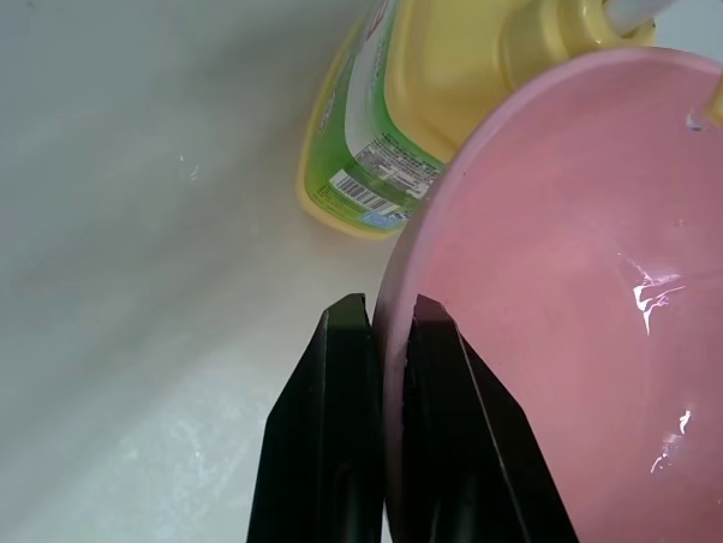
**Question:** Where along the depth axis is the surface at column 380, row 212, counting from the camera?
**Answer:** Roughly 202 mm.

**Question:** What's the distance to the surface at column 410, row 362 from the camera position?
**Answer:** Its depth is about 70 mm.

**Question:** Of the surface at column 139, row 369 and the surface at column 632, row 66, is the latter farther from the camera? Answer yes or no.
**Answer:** No

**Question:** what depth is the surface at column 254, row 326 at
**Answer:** Looks like 233 mm.

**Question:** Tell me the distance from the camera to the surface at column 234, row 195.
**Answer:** I'd estimate 234 mm.

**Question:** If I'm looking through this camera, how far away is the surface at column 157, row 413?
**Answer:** Approximately 215 mm.

